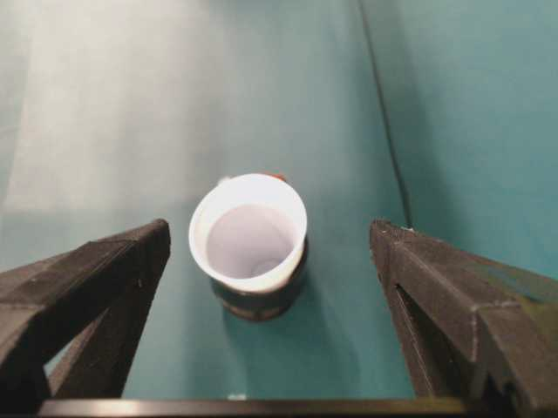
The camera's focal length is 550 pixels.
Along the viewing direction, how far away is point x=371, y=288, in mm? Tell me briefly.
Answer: In this image, the depth of point x=371, y=288 is roughly 431 mm.
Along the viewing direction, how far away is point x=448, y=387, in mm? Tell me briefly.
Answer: In this image, the depth of point x=448, y=387 is roughly 95 mm.
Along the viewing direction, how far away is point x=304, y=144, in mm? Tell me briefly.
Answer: In this image, the depth of point x=304, y=144 is roughly 496 mm.
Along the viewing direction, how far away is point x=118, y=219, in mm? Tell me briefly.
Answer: In this image, the depth of point x=118, y=219 is roughly 454 mm.
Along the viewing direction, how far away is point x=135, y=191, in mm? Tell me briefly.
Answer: In this image, the depth of point x=135, y=191 is roughly 468 mm.
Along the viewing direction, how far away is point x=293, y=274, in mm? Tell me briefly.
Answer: In this image, the depth of point x=293, y=274 is roughly 370 mm.
